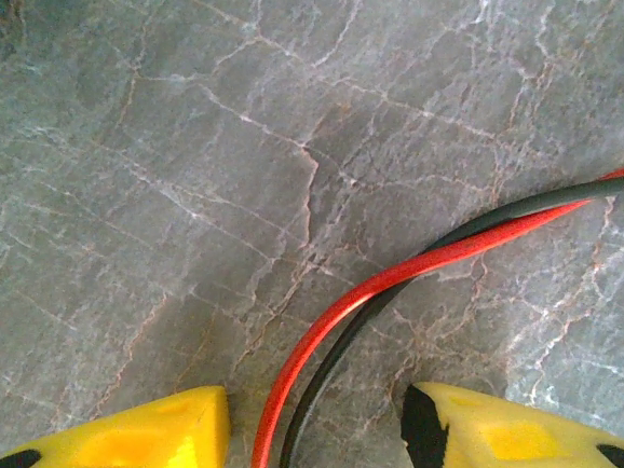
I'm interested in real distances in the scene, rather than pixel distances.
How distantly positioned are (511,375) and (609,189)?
0.042 metres

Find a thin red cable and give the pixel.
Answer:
[410,269]

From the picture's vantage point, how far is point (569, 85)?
3.06 inches

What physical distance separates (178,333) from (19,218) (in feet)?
0.133

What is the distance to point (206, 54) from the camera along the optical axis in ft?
0.265

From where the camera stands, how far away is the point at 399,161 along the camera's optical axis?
3.22 inches

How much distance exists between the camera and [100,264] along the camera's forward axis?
8.9cm

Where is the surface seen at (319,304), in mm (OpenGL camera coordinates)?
(1, -15, -88)

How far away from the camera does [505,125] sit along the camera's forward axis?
0.080 metres

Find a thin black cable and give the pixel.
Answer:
[540,204]

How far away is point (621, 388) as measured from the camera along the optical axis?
0.284ft

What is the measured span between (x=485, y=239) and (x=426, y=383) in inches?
1.24

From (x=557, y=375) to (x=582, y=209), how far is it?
35mm

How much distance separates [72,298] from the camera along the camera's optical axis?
3.57 inches

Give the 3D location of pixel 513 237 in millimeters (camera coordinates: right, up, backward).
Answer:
(39, -1, -82)

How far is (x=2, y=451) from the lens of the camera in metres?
0.098
